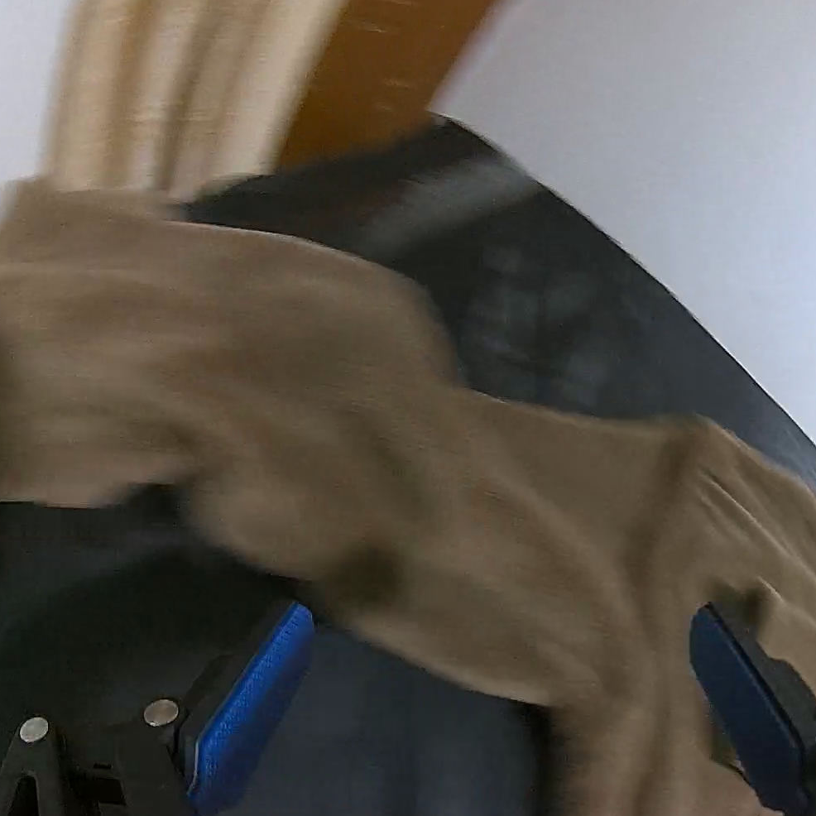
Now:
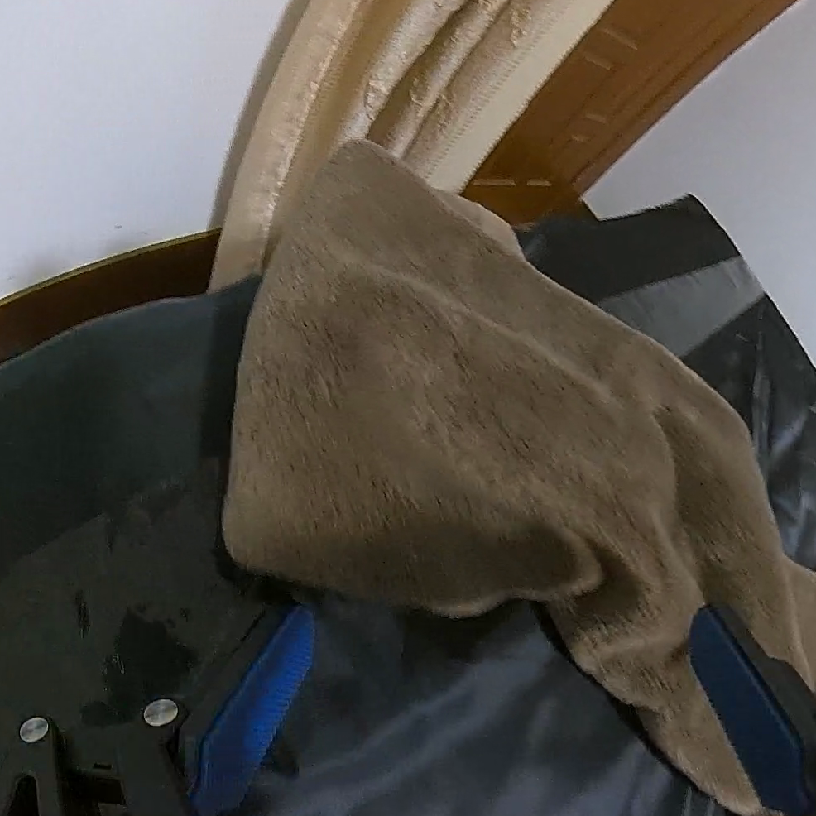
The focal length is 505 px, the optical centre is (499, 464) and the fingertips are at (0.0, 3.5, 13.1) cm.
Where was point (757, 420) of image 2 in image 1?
[507, 293]
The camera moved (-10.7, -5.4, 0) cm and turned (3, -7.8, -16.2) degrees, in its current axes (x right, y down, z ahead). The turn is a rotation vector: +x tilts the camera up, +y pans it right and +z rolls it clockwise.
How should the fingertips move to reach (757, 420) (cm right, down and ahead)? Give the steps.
In image 1: (507, 293)
Lens distortion: too large to triangulate
Depth by eye ≈ 31.0 cm
Right of the camera ≈ 17.5 cm
Down from the camera ≈ -3.0 cm
Offset = (right, down, depth) - fingertips = (17.5, -3.0, 31.0) - (0.0, 3.5, 13.1) = (17.5, -6.5, 17.9) cm
Is that point where the fingertips would close? no
